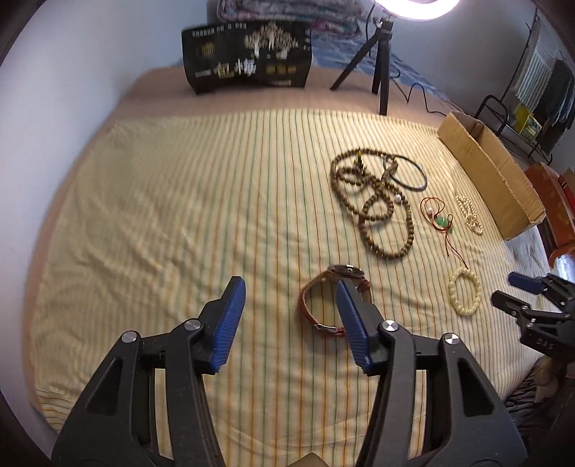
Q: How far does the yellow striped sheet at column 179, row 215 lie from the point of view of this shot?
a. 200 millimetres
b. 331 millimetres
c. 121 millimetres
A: a
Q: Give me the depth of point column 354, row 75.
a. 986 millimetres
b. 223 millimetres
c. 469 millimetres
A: c
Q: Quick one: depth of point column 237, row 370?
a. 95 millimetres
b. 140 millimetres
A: b
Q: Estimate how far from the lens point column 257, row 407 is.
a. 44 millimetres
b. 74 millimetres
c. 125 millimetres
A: c
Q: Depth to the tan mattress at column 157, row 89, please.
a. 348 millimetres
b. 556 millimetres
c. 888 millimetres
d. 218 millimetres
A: a
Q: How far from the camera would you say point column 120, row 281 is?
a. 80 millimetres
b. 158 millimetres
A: b
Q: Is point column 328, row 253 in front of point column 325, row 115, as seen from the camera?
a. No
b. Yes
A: b
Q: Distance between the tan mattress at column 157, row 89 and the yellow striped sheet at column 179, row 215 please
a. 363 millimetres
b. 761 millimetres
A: a
